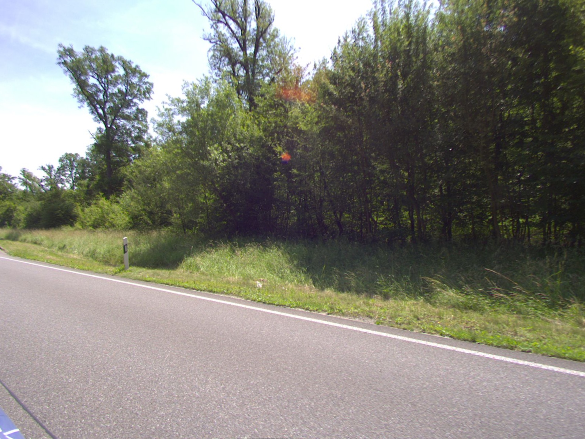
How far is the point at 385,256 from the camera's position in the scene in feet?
33.5

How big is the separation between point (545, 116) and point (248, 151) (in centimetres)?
1087

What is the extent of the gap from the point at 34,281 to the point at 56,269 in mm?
2955

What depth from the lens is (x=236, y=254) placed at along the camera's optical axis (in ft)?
40.4

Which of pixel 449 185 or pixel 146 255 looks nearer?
pixel 449 185

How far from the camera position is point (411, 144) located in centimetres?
1090

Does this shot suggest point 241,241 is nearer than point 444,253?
No

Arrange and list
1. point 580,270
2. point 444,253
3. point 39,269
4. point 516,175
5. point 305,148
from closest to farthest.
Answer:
point 580,270
point 444,253
point 516,175
point 39,269
point 305,148

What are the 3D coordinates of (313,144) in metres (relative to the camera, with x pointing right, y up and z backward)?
(0.87, 3.00, -15.12)

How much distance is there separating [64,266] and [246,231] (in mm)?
8312

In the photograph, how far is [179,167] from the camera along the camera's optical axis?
61.5 ft

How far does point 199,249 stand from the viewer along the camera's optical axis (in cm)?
1501

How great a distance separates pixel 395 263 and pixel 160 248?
1114 cm

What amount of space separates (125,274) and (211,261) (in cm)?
314

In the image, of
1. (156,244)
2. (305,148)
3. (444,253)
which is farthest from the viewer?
(156,244)

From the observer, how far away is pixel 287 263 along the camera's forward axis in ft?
37.0

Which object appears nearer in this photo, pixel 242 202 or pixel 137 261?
pixel 137 261

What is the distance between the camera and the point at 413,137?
11.9m

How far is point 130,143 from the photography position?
59728 mm

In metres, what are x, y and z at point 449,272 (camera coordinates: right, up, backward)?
(3.72, -1.23, -8.92)

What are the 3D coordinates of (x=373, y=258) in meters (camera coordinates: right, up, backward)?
(2.45, -1.15, -11.26)

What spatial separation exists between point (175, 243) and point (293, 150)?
6.77 meters

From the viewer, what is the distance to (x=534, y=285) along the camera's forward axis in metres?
7.13
